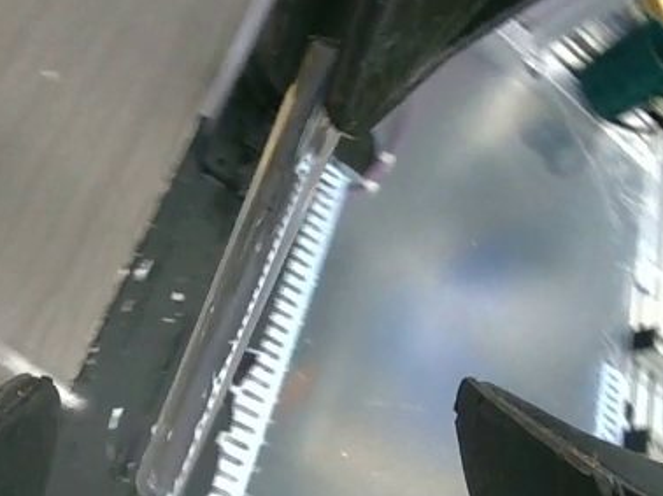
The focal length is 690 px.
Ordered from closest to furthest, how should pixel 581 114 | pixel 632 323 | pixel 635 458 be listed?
1. pixel 635 458
2. pixel 632 323
3. pixel 581 114

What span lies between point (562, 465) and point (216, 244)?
0.388 m

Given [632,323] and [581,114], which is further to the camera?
[581,114]

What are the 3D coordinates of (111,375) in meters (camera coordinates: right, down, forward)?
(-0.131, 0.076, 0.397)

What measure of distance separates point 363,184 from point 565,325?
260mm

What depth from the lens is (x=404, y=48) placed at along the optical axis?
14.7 centimetres

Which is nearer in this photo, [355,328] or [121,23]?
[121,23]

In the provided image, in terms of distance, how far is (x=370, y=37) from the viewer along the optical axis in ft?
0.459

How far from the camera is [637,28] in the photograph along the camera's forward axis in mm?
785

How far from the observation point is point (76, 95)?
0.440 metres

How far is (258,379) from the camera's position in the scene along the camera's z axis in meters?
0.456

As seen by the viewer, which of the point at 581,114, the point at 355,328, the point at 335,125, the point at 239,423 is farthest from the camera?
the point at 581,114

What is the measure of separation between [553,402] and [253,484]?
0.324 meters

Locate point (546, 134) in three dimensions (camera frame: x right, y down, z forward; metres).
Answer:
(0.225, -0.119, 0.760)

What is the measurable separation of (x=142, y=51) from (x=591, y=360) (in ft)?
1.649

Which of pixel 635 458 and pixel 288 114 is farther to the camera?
pixel 288 114

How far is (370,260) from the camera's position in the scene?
552mm

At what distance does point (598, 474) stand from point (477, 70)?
669 mm

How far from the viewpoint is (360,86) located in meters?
0.145

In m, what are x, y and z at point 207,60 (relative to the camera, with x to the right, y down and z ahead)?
(-0.092, -0.138, 0.514)

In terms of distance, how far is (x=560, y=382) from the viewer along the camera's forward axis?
2.126 ft

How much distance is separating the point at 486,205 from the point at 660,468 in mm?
578

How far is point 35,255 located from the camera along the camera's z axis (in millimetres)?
391
